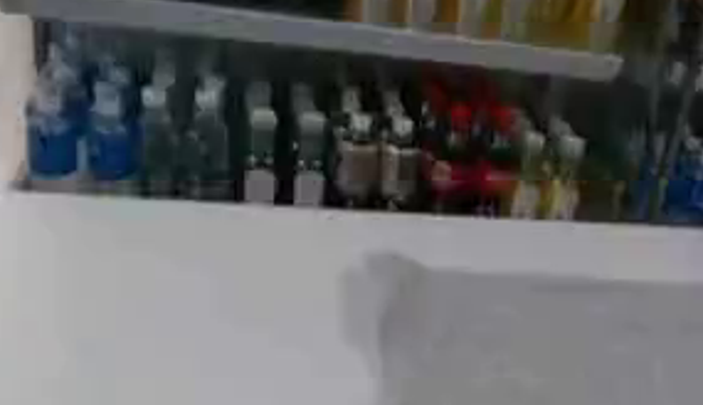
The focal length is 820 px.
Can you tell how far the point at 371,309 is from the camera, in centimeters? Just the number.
41.3
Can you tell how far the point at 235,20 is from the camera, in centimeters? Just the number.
116.6
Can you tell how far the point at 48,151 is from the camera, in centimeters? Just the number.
124.0
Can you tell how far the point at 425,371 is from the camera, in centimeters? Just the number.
37.1
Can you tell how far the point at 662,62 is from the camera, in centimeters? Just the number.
119.5
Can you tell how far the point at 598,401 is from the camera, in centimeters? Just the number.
36.1
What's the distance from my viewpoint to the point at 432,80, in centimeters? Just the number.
140.7
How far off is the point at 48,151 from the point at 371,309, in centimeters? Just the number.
94.1
